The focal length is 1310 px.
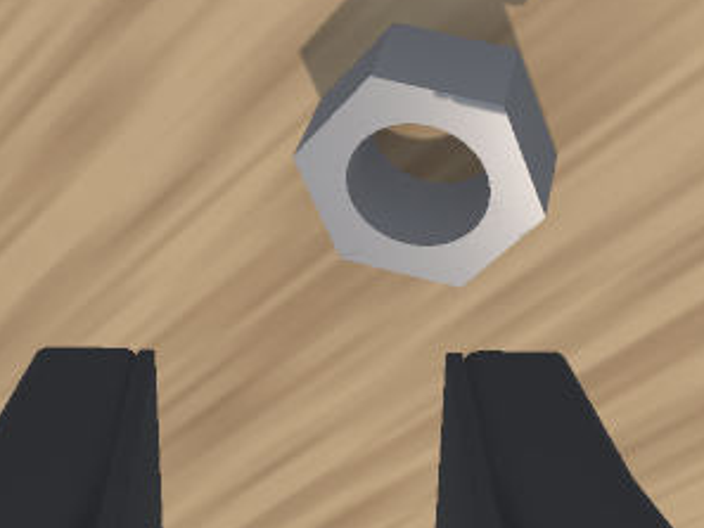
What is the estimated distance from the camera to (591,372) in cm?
17.8

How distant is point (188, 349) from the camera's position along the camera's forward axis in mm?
193

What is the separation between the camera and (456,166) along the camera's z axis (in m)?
0.164

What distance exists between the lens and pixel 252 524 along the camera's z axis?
0.698 feet

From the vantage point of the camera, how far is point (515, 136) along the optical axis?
143 millimetres

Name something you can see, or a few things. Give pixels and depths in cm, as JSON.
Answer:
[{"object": "nut", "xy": [411, 207], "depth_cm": 16.1}]

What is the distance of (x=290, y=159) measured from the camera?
0.553ft

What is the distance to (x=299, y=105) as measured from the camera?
16.3 cm
